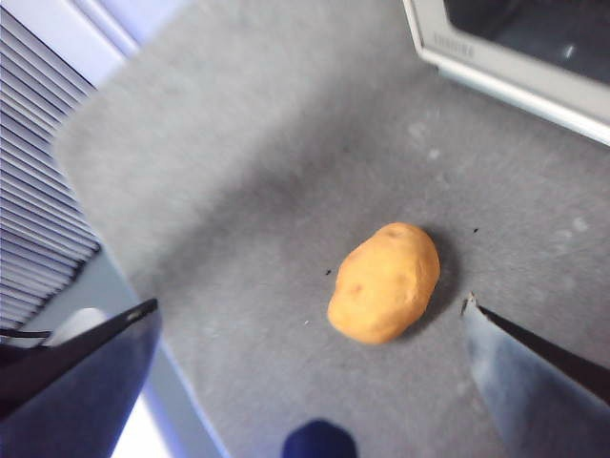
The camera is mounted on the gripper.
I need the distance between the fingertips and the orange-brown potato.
Approximately 15.9 cm.
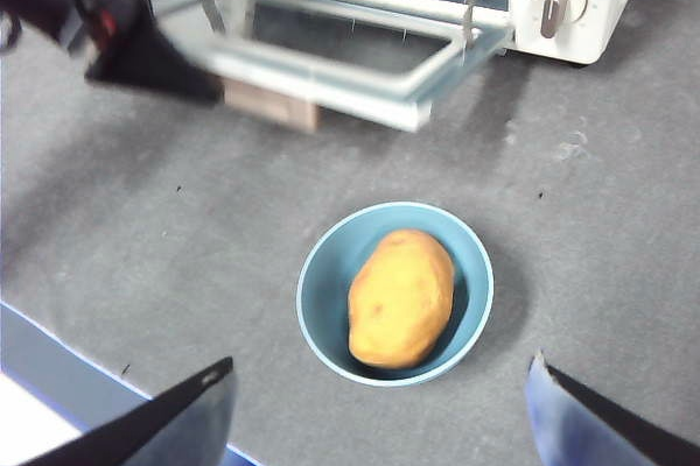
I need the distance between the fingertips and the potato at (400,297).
Approximately 17.9 cm.
